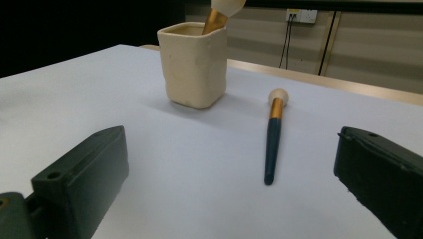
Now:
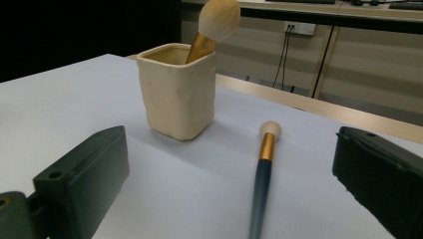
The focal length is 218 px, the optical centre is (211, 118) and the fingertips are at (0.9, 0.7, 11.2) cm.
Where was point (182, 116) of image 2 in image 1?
[199, 83]
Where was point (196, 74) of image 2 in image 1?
[211, 44]
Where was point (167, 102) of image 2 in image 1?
[185, 71]
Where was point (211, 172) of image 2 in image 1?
[227, 131]
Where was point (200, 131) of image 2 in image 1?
[214, 101]
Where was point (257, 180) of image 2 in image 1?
[269, 136]
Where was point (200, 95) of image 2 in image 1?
[214, 65]
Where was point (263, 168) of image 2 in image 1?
[274, 125]
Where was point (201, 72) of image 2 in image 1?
[215, 43]
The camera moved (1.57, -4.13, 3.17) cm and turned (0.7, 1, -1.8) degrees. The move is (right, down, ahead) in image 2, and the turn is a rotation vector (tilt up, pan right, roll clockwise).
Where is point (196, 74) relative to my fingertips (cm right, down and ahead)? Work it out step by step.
Same point in image 1: (211, 44)
Lens distortion: small
With the camera's turn undone = (211, 44) rotated by (-0.7, -1, 1.8) degrees = (209, 47)
Shift in y = 47 − 74 = -27 px
Pixels from centre = 47 − 118 = -71 px
Depth = (focal length × move down − pixels from centre × move ahead) ÷ shift = (218 × (-4.13) − (-71) × 3.17) ÷ (-27) = (-900.34 − (-225.07)) ÷ (-27) = -675.27 ÷ (-27) = 25.0 cm
Right of the camera ≈ -1.7 cm
Down from the camera ≈ -5.2 cm
Offset = (right, down, depth) − fingertips = (-1.7, -5.2, 25.0) − (0.9, 0.7, 11.2) = (-2.6, -5.9, 13.8) cm
Between the fingers? no
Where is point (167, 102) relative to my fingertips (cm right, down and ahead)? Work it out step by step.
Same point in image 1: (185, 71)
Lens distortion: small
With the camera's turn undone = (185, 71) rotated by (-0.7, -1, 1.8) degrees = (183, 73)
Shift in y = 73 − 102 = -29 px
Pixels from centre = 73 − 118 = -45 px
Depth = (focal length × move down − pixels from centre × move ahead) ÷ shift = (218 × (-4.13) − (-45) × 3.17) ÷ (-29) = (-900.34 − (-142.65)) ÷ (-29) = -757.69 ÷ (-29) = 26.1 cm
Right of the camera = (x − centre x) × depth ÷ focal length = (167 − 211) × 26.1 ÷ 218 = -5.3 cm
Down from the camera = (y − centre y) × depth ÷ focal length = (102 − 118) × 26.1 ÷ 218 = -1.9 cm
Offset = (right, down, depth) − fingertips = (-5.3, -1.9, 26.1) − (0.9, 0.7, 11.2) = (-6.2, -2.6, 14.9) cm
Between the fingers? no
